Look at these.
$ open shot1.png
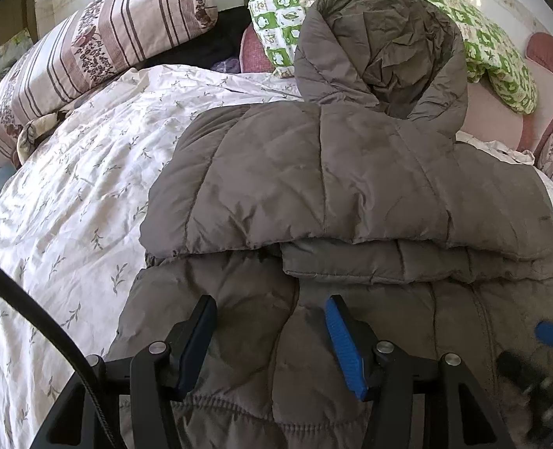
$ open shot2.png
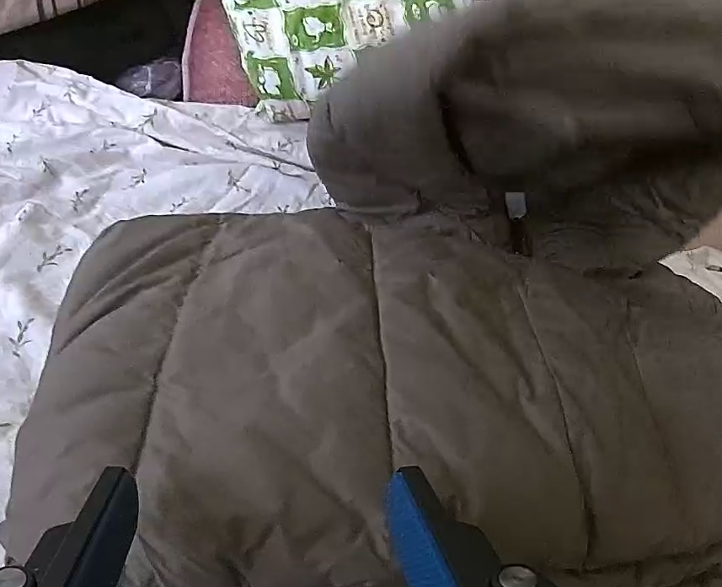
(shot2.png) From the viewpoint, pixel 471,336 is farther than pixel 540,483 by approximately 3.9 cm.
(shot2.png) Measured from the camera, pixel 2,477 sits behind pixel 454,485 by 2.6 cm.
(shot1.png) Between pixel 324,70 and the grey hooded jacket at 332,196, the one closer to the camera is the grey hooded jacket at 332,196.
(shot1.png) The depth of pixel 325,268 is 12.2 cm.
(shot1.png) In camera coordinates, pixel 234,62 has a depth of 43.6 cm.
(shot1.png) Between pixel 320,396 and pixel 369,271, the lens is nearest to pixel 320,396.
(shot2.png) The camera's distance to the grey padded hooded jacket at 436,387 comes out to 15.8 cm.
